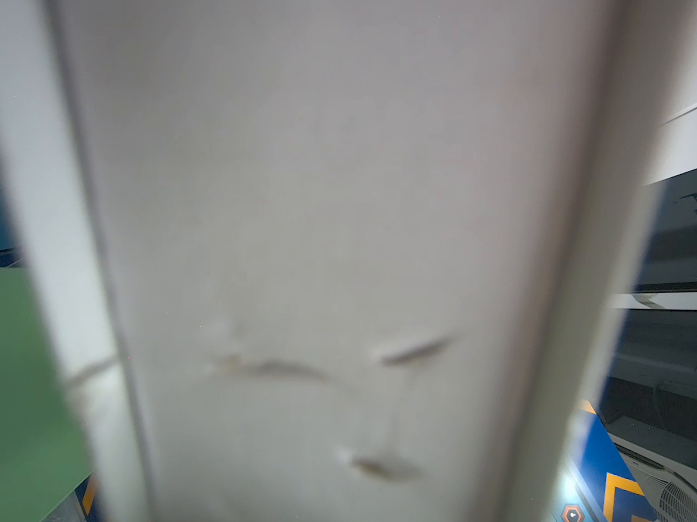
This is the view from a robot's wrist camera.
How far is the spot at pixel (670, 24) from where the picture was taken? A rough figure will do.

7 centimetres.

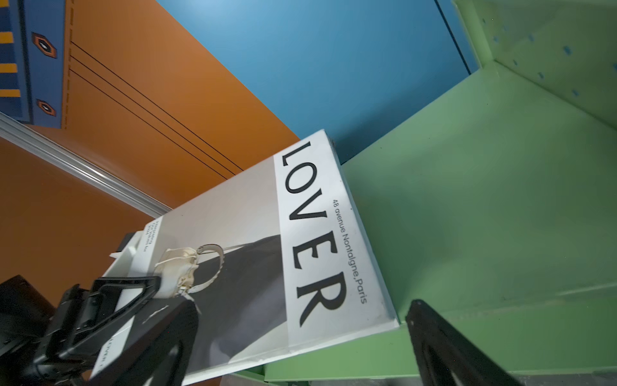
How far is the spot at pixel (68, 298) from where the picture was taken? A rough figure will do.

22 centimetres.

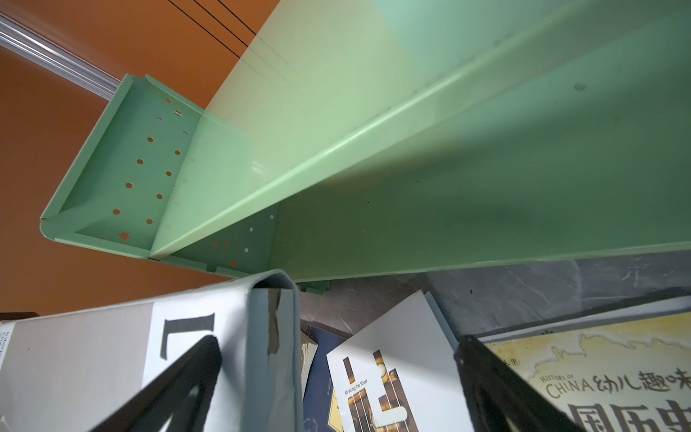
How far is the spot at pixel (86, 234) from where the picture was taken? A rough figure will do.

24 centimetres.

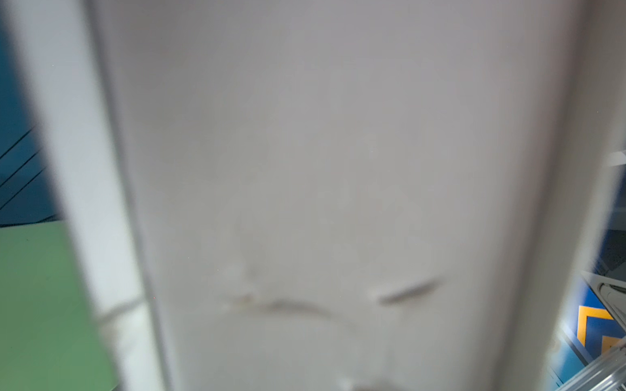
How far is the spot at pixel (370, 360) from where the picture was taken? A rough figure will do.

7 centimetres.

